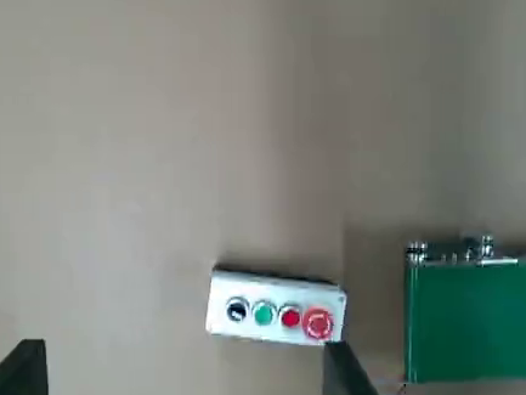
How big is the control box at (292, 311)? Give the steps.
Real size: about 16.9 cm
Edge pixels: (209, 301), (343, 317)
Size in pixels = sqrt((343 - 209)^2 + (317 - 301)^2) = 135 px
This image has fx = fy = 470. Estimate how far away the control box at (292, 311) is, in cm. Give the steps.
Distance = focal length * real size / size in pixels = 470 * 16.9 / 135 = 58.8 cm
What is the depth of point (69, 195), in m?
0.648
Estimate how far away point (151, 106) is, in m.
0.636
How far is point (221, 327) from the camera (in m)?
0.593
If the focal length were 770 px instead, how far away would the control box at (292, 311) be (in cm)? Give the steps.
Distance = focal length * real size / size in pixels = 770 * 16.9 / 135 = 96.4 cm
